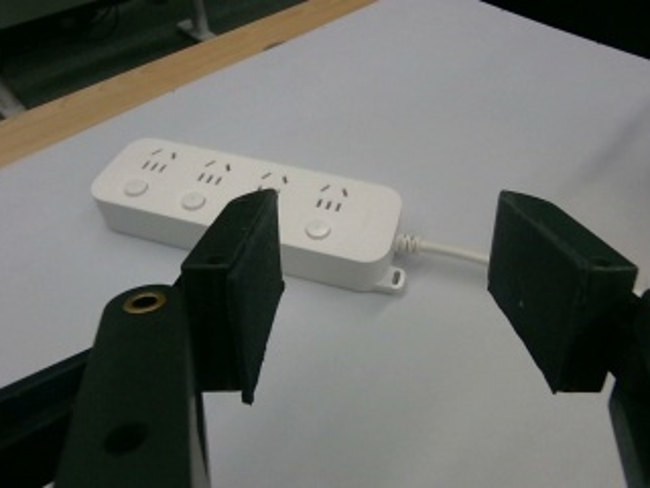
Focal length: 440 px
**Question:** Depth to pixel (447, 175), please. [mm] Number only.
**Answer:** 345

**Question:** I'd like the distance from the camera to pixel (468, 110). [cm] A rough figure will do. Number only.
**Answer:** 40

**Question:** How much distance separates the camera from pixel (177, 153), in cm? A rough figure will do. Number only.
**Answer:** 32

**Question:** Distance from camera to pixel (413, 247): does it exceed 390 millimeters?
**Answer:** no

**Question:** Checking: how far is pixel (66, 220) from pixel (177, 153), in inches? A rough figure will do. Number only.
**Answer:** 4

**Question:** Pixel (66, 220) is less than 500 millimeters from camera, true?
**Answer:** yes

